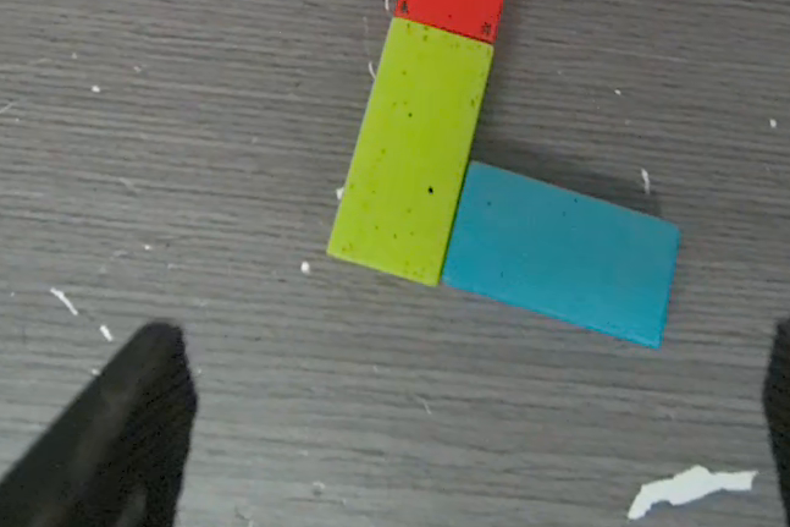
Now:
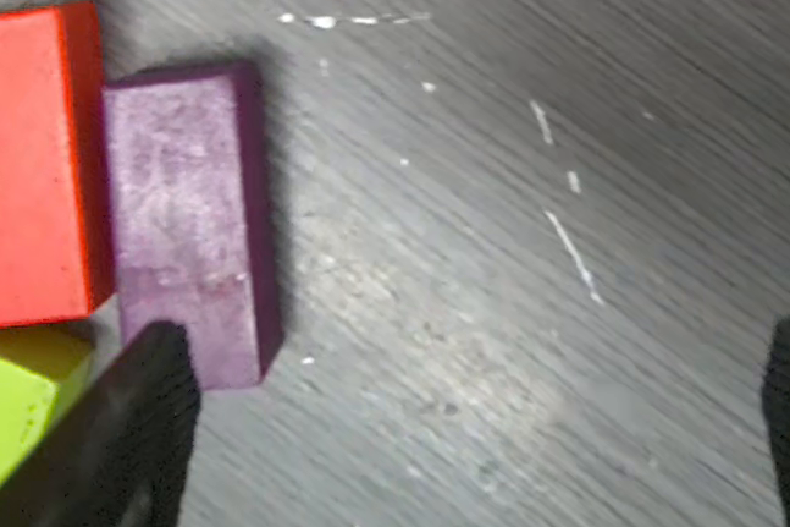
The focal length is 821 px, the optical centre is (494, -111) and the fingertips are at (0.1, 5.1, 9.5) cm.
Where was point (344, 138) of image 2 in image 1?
out of view
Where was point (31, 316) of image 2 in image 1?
out of view
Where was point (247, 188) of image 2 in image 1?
out of view
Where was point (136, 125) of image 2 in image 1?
out of view
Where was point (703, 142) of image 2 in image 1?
[197, 243]
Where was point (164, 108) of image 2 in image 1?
out of view
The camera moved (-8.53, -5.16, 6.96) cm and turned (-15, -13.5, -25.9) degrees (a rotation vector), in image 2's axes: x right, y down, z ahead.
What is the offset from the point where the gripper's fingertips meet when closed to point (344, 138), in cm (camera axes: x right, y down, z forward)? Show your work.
Same point in image 1: out of view, so can't triangulate
Estimated depth ~ 17.5 cm
Right of the camera ~ -3.2 cm
Down from the camera ~ 4.9 cm
From the fingertips = (right, down, depth) - fingertips = (-3.2, 4.9, 17.5) - (0.1, 5.1, 9.5) = (-3.3, -0.2, 8.0) cm
Would the fingertips close on that exact spot? no
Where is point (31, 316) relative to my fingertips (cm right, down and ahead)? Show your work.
Same point in image 1: out of view, so can't triangulate
Estimated depth ~ 16.4 cm
Right of the camera ~ -9.2 cm
Down from the camera ~ 7.9 cm
From the fingertips = (right, down, depth) - fingertips = (-9.2, 7.9, 16.4) - (0.1, 5.1, 9.5) = (-9.3, 2.8, 6.9) cm
Would the fingertips close on that exact spot? no
